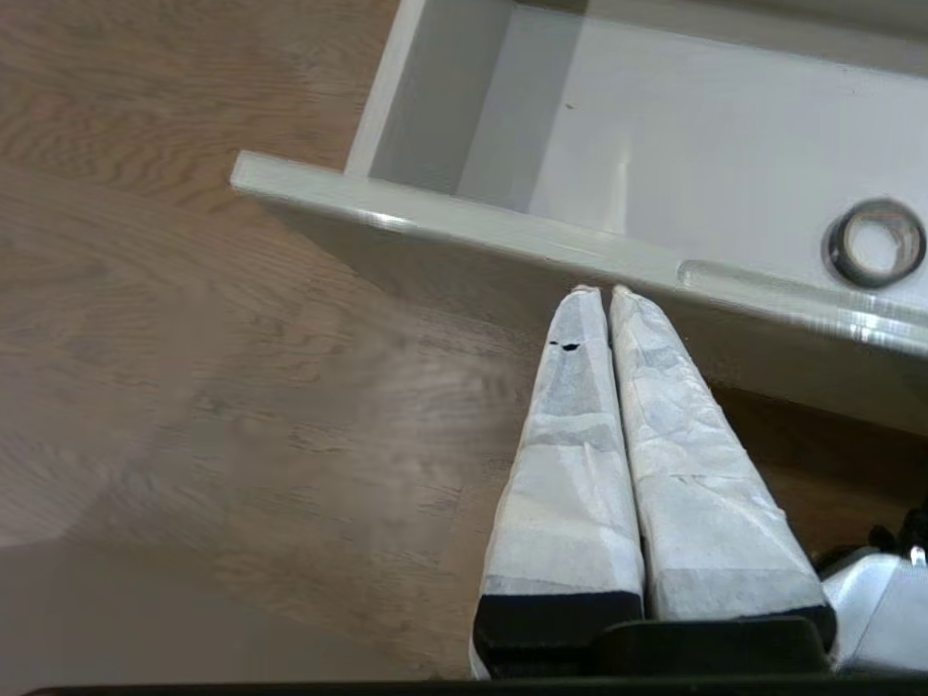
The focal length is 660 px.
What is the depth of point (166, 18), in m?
1.102
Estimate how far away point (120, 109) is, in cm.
107.8
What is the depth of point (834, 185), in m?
0.504
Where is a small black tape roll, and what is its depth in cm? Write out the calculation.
Pixel: (881, 212)
Edges: (838, 274), (914, 214)
Size in pixels = √((914 − 838)² + (274 − 214)²) = 97 px
Physical size ≈ 7.4 cm
Distance from the camera = focal length × physical size ÷ size in pixels = 660 × 7.4 ÷ 97 = 50.4 cm
